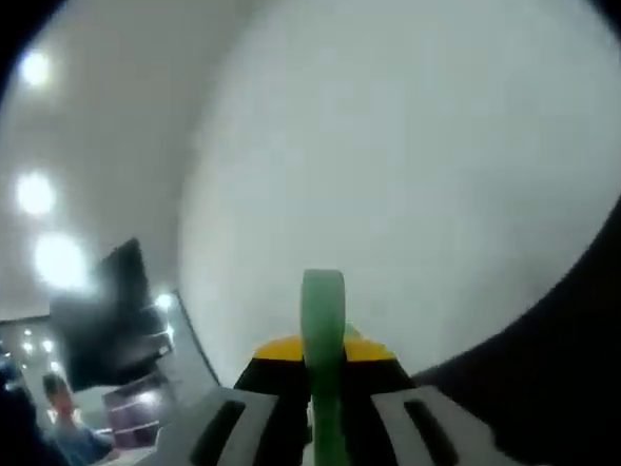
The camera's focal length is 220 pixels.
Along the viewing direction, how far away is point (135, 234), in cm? 142.3 centimeters
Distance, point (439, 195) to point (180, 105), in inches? 54.4 inches
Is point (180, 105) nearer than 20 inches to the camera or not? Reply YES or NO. NO
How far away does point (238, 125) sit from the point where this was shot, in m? 0.850 meters
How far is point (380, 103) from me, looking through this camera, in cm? 43.1 centimeters
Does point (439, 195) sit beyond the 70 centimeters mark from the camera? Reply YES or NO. NO
